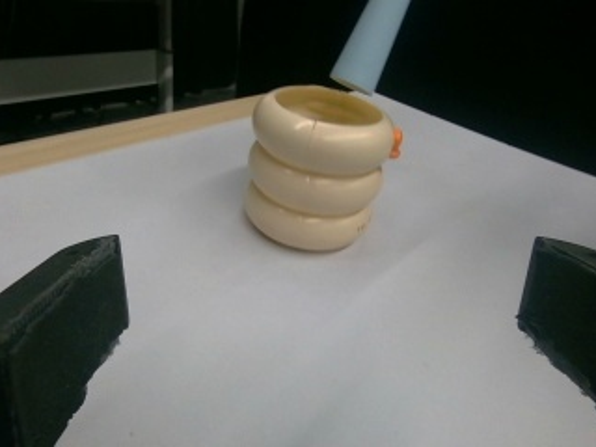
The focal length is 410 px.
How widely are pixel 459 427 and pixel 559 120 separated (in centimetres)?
61.6

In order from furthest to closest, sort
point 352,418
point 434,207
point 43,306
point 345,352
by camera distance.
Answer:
point 434,207 → point 345,352 → point 352,418 → point 43,306

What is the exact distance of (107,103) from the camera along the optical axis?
2.02m

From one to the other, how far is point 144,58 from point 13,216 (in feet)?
5.55

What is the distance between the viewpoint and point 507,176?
49.4cm

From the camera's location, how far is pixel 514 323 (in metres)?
0.29

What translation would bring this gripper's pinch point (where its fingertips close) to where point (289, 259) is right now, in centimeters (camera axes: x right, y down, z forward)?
(-1.3, 1.9, 18.5)

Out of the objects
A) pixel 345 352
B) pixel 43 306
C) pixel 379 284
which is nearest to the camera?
pixel 43 306

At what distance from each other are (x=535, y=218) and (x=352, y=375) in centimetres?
30.0

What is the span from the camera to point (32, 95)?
4.838ft

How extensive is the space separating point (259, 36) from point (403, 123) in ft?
4.05

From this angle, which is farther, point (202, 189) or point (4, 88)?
point (4, 88)

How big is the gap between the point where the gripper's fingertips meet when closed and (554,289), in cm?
5.6

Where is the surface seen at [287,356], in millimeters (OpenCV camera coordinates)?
(-6, 76, 231)

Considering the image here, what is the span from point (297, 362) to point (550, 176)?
0.46 meters

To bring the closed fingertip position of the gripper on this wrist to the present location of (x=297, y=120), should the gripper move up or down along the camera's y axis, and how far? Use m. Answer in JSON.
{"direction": "up", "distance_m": 0.074}

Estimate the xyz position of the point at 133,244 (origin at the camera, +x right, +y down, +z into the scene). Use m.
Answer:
(-0.117, 0.015, 0.283)

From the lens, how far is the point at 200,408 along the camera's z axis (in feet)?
0.65

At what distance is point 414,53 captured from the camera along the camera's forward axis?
2.521ft

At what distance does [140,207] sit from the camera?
0.32 meters

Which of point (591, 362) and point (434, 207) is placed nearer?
point (591, 362)

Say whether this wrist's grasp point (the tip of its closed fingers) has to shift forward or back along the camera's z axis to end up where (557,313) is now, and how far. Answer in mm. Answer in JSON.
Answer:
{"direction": "back", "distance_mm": 40}

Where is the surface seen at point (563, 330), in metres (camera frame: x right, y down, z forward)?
(0.048, 0.019, 0.074)

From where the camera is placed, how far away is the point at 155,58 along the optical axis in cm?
178.4

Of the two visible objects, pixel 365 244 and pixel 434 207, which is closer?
pixel 365 244

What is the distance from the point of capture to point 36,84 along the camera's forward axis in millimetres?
1464
